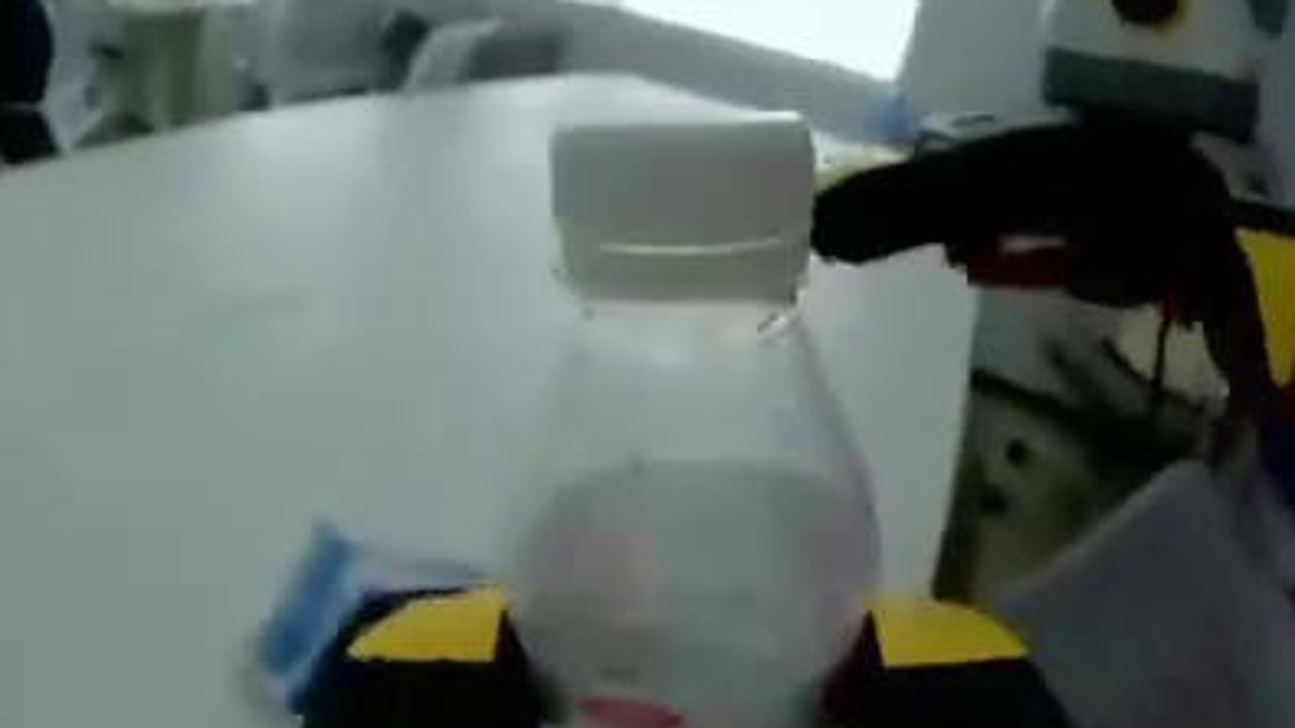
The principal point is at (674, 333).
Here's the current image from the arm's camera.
> Relative to the camera, what is the 3D location of the bottle? Give three values in centimetres along the axes x right, y up, z forward.
(0.1, -3.0, 7.5)
